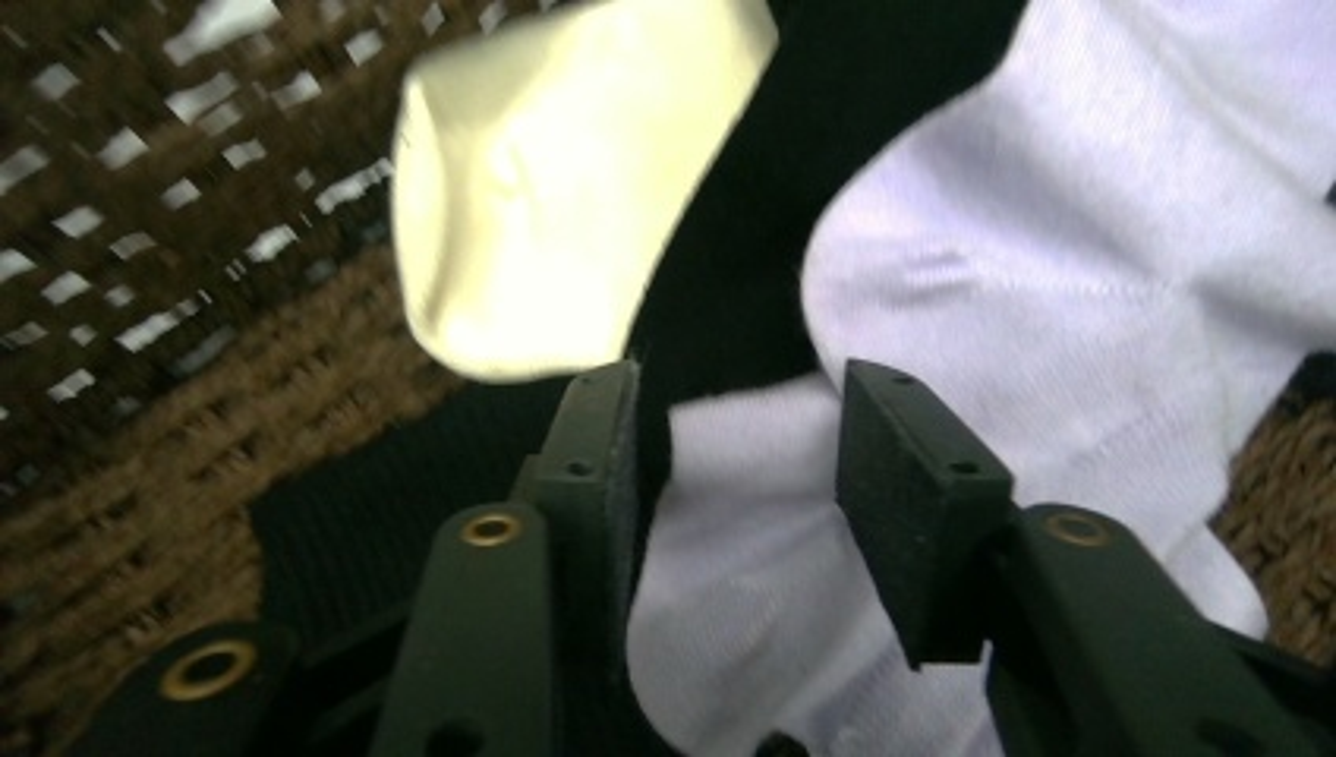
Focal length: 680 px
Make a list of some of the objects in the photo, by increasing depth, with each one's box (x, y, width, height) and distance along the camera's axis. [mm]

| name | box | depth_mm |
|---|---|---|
| white sock | [630, 0, 706, 754] | 103 |
| pale yellow cloth | [394, 0, 381, 382] | 143 |
| brown wicker basket | [0, 0, 1336, 757] | 148 |

